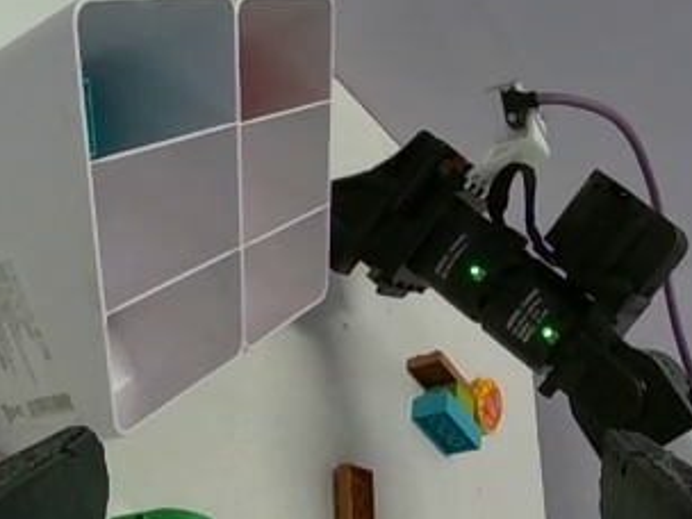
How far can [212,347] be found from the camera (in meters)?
0.422

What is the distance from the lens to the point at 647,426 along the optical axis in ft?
1.563

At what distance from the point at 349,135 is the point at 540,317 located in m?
0.293

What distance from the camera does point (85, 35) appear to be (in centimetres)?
33.7

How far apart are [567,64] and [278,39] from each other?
35.2cm

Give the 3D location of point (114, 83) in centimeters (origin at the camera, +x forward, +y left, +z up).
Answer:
(39.9, 9.9, 7.5)

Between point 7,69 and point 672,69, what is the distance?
586mm

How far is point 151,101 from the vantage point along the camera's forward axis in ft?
1.315

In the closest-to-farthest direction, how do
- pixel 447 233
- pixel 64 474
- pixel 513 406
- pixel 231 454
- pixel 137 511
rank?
1. pixel 64 474
2. pixel 137 511
3. pixel 231 454
4. pixel 447 233
5. pixel 513 406

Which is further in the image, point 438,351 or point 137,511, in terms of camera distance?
point 438,351

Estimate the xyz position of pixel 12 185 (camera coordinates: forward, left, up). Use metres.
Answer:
(0.325, 0.118, 0.026)

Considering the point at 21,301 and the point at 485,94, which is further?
the point at 485,94

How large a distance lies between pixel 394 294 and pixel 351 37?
238 millimetres

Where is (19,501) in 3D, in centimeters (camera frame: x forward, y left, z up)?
(11.4, 4.2, -3.1)

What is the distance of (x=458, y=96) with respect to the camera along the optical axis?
77.6 centimetres

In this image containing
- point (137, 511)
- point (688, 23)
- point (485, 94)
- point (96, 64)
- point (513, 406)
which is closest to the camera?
point (96, 64)

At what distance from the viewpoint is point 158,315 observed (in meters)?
0.432

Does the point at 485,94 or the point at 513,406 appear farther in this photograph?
the point at 513,406

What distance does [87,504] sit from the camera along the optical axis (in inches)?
5.47

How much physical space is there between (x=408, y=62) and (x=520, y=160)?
0.718 ft

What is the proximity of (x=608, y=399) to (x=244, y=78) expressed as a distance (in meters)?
0.260

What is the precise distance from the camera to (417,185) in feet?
1.762

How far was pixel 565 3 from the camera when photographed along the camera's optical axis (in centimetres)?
68.6
